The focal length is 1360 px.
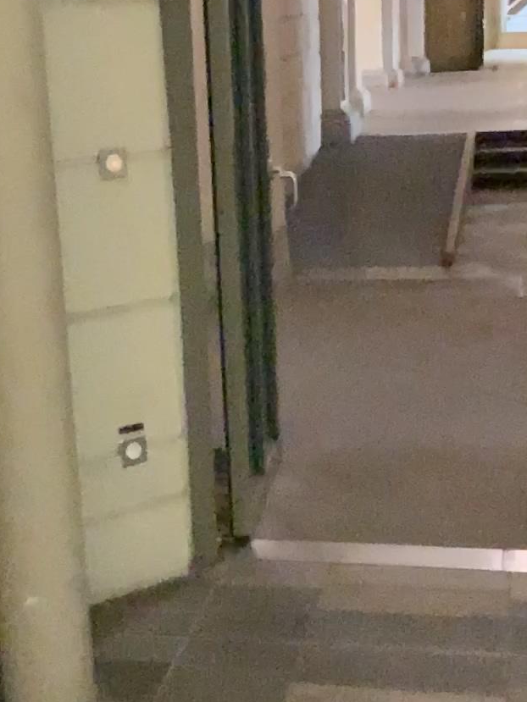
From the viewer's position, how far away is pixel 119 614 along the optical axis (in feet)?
12.0

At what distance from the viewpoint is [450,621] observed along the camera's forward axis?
11.6 feet

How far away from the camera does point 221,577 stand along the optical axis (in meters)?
3.89

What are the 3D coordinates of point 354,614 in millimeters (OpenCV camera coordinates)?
(240, 696, 3598)

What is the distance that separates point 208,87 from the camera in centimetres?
380

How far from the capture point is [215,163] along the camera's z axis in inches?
151

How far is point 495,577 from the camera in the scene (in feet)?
12.4

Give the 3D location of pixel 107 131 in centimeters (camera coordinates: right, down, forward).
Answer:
(-40, -56, 347)

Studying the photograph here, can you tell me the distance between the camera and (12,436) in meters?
2.98

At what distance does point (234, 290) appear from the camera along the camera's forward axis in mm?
3971

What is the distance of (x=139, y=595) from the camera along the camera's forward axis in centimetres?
376

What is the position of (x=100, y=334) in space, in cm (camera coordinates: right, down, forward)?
(-42, -4, 353)
